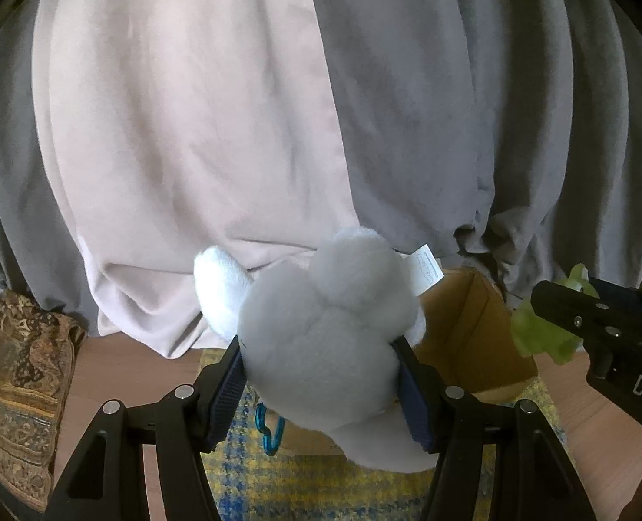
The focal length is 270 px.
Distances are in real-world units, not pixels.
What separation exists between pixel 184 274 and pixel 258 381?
319mm

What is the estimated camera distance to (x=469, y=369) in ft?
0.908

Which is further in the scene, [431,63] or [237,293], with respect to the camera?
[431,63]

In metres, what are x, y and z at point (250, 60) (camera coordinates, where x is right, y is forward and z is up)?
(-0.071, 0.212, 0.207)

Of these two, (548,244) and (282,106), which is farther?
(548,244)

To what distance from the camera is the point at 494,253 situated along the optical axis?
0.413 m

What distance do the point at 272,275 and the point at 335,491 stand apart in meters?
0.266

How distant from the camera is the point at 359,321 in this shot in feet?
0.316

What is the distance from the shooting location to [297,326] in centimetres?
9.3

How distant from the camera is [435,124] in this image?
0.268m

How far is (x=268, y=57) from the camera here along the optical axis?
222 millimetres

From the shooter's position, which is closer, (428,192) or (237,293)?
(237,293)

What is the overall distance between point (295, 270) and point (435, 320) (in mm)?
269

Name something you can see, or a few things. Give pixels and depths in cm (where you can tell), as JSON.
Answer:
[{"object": "blue carabiner", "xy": [272, 433]}, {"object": "patterned brown cushion", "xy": [14, 390]}, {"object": "frog", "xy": [535, 329], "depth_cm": 11.1}, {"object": "cardboard box", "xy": [474, 325], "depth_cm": 27.4}]

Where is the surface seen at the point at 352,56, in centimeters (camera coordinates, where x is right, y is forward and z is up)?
(3.8, 25.7, 25.1)

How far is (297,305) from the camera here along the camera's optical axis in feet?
0.317

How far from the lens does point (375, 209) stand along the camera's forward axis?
41.1 cm

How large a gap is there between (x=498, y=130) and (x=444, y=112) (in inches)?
7.01
